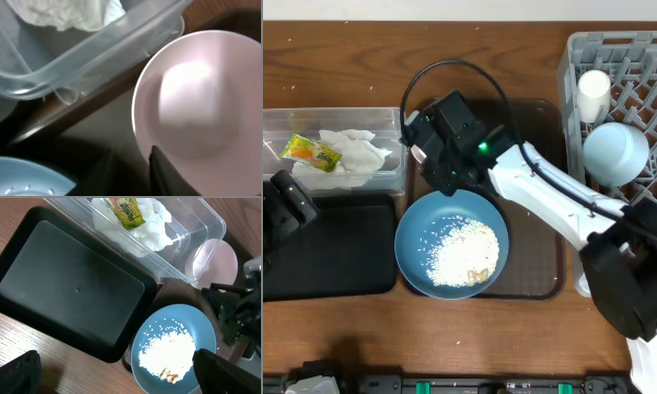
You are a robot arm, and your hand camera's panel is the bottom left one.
Operator: How much left-right adjustment before the fingers are lined up with the black tray near 71,291? Use centimeters. Format: JSON Count right as positive.
Robot: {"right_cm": -8.9}
Operator: Determine the axial distance between the fingertips and the black tray near 71,291. Use centimeters. Format: JSON
Robot: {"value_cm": 24.8}
